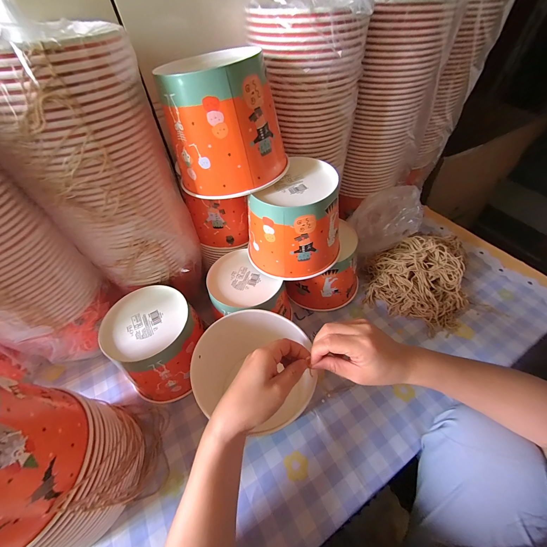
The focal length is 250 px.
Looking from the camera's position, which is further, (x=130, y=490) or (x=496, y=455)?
(x=130, y=490)

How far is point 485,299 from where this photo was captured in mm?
554

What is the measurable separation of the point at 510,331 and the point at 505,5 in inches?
22.73

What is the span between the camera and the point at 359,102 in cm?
43.5

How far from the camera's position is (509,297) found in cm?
55.9

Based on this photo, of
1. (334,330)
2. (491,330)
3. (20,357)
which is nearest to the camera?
(334,330)

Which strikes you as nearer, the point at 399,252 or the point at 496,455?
the point at 496,455

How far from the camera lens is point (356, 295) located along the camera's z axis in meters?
0.556

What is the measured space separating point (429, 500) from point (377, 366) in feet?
0.828

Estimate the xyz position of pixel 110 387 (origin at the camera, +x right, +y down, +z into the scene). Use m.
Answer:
(-0.296, 0.206, 0.456)

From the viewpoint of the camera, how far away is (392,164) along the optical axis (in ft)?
1.738

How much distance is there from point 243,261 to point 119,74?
294 millimetres

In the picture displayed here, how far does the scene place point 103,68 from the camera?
0.239 m

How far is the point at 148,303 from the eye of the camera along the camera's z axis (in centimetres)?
41.2

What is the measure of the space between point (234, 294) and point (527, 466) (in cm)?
41.8

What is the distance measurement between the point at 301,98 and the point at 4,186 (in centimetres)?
37.8

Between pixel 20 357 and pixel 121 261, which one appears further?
pixel 20 357

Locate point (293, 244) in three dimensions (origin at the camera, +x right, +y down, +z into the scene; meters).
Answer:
(0.029, -0.042, 0.366)

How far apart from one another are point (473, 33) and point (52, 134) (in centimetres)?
65.7

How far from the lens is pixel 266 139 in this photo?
32.0cm

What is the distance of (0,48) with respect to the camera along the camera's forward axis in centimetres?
20.1

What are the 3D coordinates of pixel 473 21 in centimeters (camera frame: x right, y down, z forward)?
(33.5, -42.2, 42.2)

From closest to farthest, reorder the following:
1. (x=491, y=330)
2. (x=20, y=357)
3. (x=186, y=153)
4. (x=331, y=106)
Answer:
(x=186, y=153), (x=331, y=106), (x=20, y=357), (x=491, y=330)
